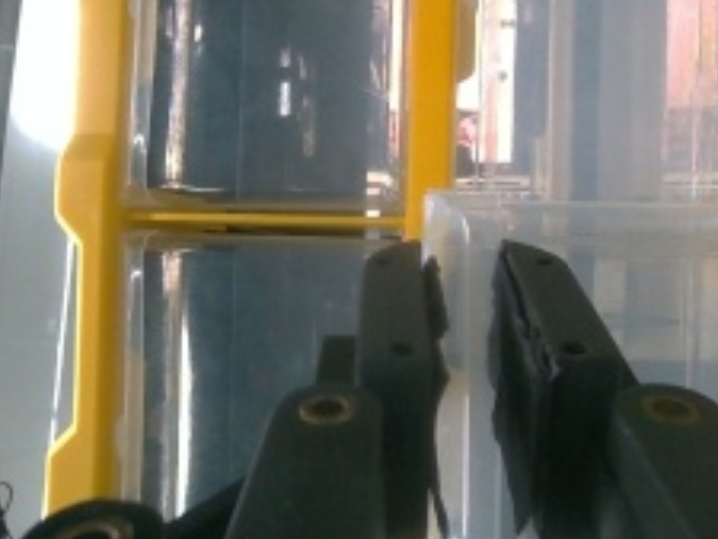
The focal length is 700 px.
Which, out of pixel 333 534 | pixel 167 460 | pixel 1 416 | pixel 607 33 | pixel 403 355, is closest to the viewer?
pixel 333 534

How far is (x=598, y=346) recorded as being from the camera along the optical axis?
79 millimetres

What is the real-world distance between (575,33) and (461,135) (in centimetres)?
4.1

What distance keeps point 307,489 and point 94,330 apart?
149 mm

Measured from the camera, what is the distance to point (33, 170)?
198.0 centimetres

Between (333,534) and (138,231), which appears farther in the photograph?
(138,231)

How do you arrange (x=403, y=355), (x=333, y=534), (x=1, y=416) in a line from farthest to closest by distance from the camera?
(x=1, y=416)
(x=403, y=355)
(x=333, y=534)

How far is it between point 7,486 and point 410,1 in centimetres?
198.2

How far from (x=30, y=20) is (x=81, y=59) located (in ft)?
7.13

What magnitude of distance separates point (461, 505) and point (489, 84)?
0.400 feet

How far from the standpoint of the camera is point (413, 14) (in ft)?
0.62

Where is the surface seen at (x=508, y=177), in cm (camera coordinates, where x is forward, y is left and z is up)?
(18.4, -4.1, 2.5)

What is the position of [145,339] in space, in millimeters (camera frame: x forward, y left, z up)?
(199, 60, -20)

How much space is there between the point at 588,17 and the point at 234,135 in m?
0.11

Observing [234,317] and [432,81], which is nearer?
[432,81]

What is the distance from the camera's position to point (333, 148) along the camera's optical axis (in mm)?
201

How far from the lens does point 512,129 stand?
18.4 centimetres

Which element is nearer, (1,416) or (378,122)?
(378,122)

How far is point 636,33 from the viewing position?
0.18m

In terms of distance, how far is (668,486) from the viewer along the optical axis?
6.1cm

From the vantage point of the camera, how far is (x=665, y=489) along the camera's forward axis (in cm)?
6.1

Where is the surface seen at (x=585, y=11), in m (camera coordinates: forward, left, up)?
(0.181, -0.061, 0.069)

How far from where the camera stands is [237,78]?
215mm
